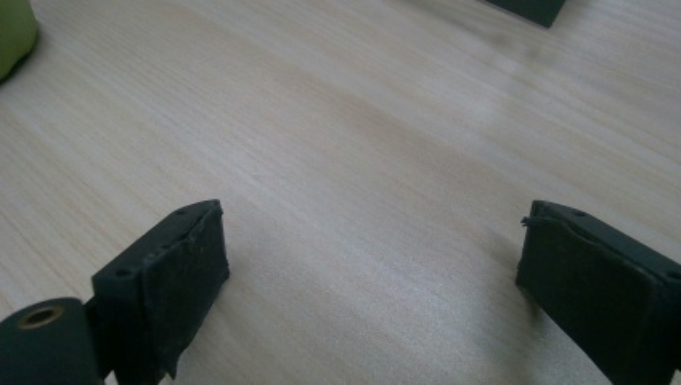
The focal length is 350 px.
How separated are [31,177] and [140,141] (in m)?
0.04

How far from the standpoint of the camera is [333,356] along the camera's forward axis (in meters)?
0.09

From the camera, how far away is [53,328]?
1.92 inches

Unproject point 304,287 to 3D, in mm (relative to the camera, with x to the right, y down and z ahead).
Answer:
(-10, 27, 100)

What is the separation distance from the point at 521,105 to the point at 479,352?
0.09 m

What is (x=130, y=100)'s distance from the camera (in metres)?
0.13

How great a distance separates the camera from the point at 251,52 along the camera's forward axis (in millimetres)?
145

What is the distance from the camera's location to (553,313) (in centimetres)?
7.6

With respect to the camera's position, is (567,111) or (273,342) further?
(567,111)

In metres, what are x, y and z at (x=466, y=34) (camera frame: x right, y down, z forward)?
(0.054, -0.068, 0.149)

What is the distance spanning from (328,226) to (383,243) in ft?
0.06

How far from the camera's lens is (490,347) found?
0.305ft

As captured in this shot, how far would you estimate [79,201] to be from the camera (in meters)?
0.11

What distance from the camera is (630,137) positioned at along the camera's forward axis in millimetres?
124

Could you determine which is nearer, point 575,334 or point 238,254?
point 575,334

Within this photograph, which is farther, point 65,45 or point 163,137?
point 65,45

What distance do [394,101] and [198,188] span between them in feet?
0.25
